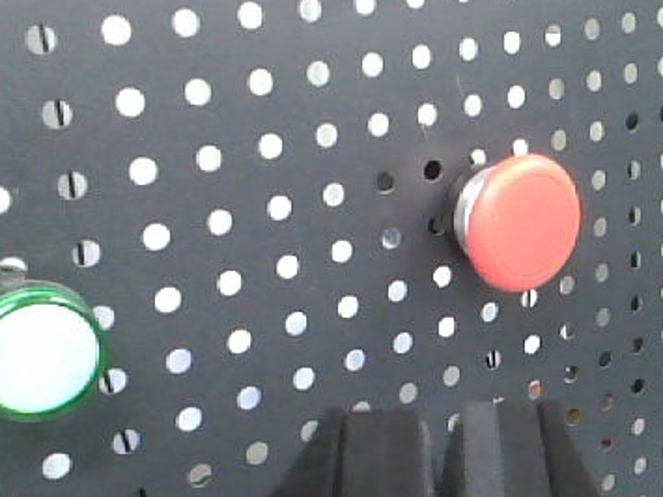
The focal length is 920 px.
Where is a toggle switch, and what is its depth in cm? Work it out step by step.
Pixel: (30, 340)
Edge pixels: (2, 288), (63, 411)
Apparent size = √((63 − 2)² + (411 − 288)²) = 137 px
Real size ≈ 3.1 cm
Distance = focal length × real size / apparent size = 920 × 3.1 / 137 = 20.8 cm
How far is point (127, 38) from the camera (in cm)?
21.5
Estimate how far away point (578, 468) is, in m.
0.097
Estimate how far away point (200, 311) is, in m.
0.237
